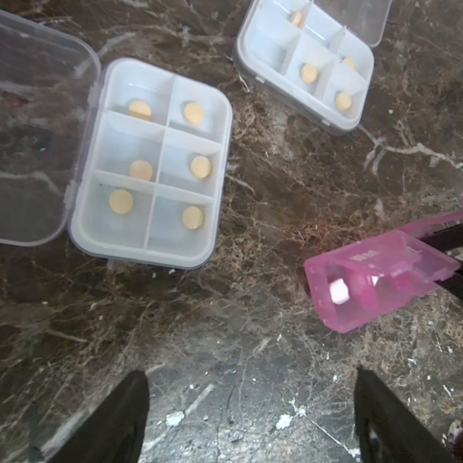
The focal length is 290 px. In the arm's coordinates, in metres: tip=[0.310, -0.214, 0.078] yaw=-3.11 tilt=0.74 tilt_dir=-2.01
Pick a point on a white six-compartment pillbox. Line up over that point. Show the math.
White six-compartment pillbox: at (153, 163)
Where the gripper would land: (202, 345)
Error right in the picture ≈ -0.031 m
Error up in the picture ≈ 0.088 m
Picture right, in the arm's axes = (cos(yaw), sin(yaw)) = (cos(-3.11), sin(-3.11)) = (-1.000, -0.032)
Picture up, in the arm's axes = (-sin(yaw), cos(yaw)) = (0.032, -1.000)
Move = error right · picture right + error up · picture up = -0.031 · (-1.000, -0.032) + 0.088 · (0.032, -1.000) = (0.034, -0.087) m
New position = tip + move = (0.310, -0.214) + (0.034, -0.087) = (0.344, -0.301) m
Length of the move = √(0.034² + (-0.087)²) = 0.093 m
Already lined up (within 0.02 m)? 0.093 ≥ 0.02, so no
